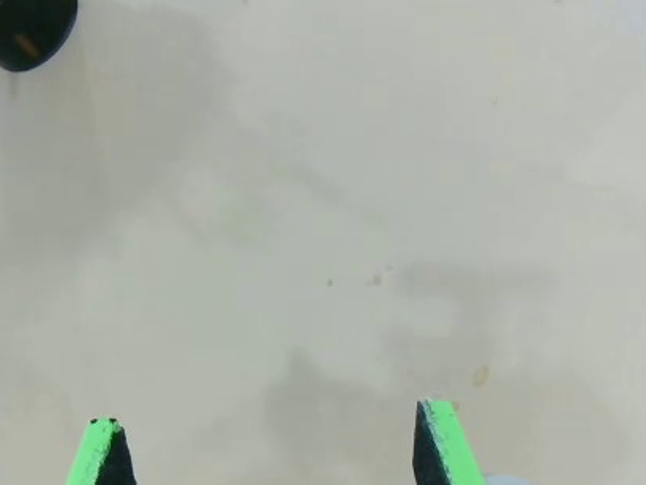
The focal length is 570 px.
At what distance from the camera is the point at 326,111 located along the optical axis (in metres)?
0.332

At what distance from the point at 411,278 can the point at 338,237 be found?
4.7 centimetres

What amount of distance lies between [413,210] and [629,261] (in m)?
0.131

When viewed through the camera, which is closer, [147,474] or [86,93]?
[147,474]

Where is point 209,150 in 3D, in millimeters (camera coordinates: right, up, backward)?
(-68, 56, -340)

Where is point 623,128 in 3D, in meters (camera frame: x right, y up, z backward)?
(0.180, 0.071, -0.307)

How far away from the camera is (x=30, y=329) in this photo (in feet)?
1.139

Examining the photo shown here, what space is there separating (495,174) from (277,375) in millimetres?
169

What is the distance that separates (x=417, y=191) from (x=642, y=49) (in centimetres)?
17.6

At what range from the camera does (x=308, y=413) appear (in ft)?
1.040

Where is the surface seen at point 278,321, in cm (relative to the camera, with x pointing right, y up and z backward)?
(-2.5, -4.5, -32.4)

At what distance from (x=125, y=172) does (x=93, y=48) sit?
9.8 centimetres

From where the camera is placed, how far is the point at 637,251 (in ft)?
0.982

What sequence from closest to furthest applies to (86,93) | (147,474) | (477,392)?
(477,392) → (147,474) → (86,93)

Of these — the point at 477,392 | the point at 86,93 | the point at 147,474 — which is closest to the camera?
the point at 477,392

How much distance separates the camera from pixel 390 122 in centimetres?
32.6

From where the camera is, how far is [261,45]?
0.341 meters

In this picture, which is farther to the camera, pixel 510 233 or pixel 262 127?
pixel 262 127

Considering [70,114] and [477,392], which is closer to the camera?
[477,392]

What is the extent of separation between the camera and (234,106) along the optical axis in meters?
0.340

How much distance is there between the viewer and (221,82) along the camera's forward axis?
0.343 metres

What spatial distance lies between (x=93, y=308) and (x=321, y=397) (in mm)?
154

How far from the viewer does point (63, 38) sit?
1.190 ft
